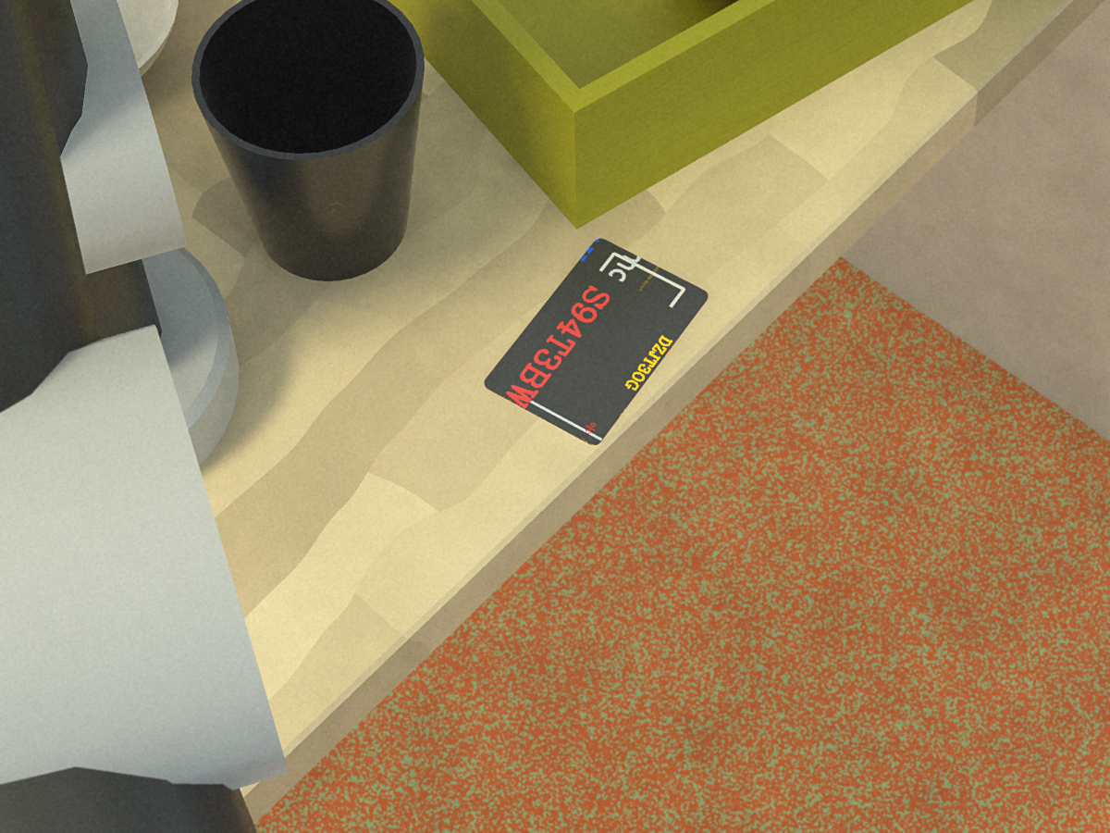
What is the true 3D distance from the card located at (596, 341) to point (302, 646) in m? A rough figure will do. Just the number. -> 0.17
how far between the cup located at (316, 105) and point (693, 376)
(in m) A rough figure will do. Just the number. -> 0.19
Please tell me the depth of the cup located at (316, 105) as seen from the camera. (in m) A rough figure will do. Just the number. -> 0.98
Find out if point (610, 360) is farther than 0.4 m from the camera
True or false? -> true
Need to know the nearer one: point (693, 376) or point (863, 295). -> point (693, 376)
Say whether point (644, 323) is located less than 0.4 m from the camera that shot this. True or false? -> false
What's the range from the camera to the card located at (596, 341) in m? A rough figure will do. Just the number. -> 0.96
